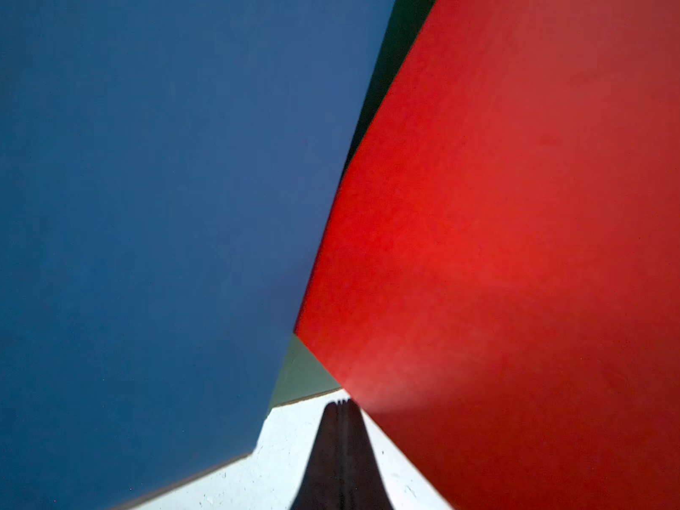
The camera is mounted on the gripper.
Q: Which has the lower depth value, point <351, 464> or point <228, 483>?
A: Point <351, 464>
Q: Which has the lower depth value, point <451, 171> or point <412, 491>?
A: Point <451, 171>
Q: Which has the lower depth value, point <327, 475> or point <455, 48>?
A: Point <327, 475>
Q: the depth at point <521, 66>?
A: 7.4 cm
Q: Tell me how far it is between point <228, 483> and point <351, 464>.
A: 24.0 cm
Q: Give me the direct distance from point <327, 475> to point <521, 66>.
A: 10.6 cm
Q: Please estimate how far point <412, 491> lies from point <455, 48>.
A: 20.5 cm
